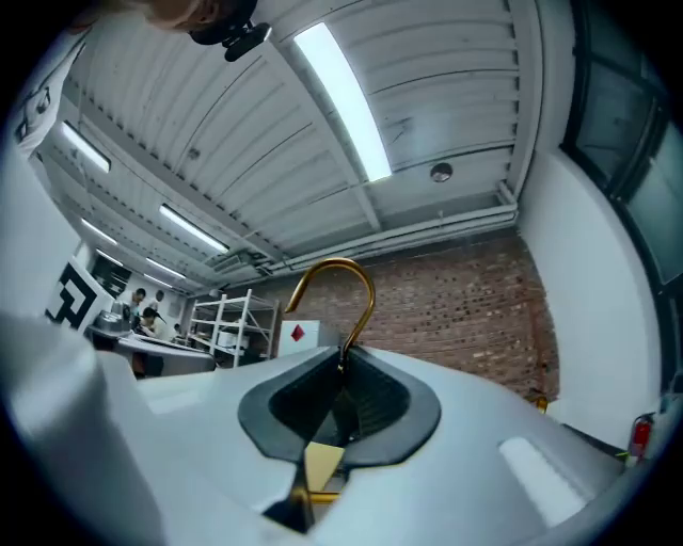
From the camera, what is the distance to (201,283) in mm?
3708

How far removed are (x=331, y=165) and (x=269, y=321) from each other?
2562mm

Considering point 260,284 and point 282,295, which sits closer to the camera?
point 282,295

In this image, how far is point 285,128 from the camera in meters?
1.062

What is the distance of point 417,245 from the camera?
2010 mm

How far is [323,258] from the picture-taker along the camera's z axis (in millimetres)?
2274

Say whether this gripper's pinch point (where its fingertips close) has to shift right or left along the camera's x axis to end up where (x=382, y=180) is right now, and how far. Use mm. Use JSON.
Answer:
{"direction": "right", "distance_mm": 387}

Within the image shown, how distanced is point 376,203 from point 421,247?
82.1 cm

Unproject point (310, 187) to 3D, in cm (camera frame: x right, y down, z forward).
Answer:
(-40.8, -89.9, 163.6)

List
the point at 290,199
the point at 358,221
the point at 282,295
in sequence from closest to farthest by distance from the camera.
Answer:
the point at 290,199 → the point at 358,221 → the point at 282,295

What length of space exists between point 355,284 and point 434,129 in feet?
6.391

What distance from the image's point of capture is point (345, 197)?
1780mm

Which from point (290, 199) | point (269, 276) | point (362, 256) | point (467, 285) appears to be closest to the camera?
point (467, 285)

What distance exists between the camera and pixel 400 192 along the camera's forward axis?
167.5cm

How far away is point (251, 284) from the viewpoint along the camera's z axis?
329.4cm

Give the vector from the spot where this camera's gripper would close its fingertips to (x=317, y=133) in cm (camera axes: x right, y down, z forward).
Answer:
(-24.7, -121.2, 102.1)

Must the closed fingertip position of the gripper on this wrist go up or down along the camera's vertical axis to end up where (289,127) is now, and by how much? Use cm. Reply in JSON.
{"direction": "up", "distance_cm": 125.5}

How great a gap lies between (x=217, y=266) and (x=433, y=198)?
4.031 m

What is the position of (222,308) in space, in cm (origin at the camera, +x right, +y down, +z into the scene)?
(-224.1, 73.3, 241.1)

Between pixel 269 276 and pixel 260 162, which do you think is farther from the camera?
pixel 269 276

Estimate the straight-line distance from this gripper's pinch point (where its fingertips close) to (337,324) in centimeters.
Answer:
205.5

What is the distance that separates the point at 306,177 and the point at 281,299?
6.667 feet

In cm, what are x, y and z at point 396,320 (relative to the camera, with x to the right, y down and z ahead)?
(57.1, 60.4, 174.8)

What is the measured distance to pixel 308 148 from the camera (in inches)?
49.22

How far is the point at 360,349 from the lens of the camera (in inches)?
3.99

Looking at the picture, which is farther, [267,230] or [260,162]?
[267,230]

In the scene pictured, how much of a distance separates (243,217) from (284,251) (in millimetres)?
961
